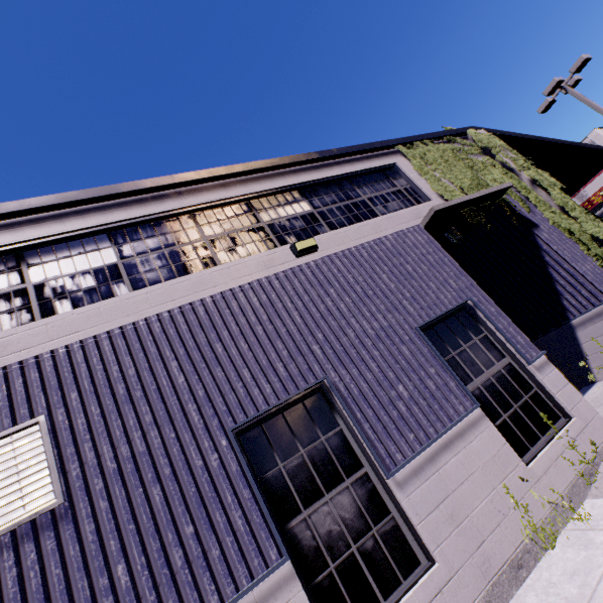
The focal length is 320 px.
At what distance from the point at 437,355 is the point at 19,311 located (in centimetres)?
631

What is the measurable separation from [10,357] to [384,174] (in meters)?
8.21

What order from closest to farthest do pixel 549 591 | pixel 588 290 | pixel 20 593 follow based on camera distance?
1. pixel 20 593
2. pixel 549 591
3. pixel 588 290

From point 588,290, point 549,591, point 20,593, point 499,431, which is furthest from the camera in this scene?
point 588,290

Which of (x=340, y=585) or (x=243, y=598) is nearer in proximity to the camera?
(x=243, y=598)

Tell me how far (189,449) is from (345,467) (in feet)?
6.68

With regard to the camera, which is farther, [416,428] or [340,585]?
[416,428]

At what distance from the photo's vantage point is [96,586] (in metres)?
3.10

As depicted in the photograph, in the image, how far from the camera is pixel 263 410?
4.28m

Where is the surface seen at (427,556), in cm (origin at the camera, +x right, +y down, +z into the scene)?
(152, 308, 394)

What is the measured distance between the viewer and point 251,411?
429 centimetres

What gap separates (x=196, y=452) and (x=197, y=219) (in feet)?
13.4

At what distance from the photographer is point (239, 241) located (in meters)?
6.02

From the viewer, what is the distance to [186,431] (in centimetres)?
399

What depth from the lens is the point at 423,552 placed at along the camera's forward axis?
399cm

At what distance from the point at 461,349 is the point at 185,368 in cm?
468

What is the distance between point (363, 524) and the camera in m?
4.02

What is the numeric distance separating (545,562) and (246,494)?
3.79 m

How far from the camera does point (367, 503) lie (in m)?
4.15

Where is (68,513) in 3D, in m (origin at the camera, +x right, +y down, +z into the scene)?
(-2.42, 2.20, 3.33)

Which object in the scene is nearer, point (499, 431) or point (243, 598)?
point (243, 598)

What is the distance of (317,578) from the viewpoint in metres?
3.64

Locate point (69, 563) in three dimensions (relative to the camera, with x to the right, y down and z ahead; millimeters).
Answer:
(-2274, 2558, 3145)
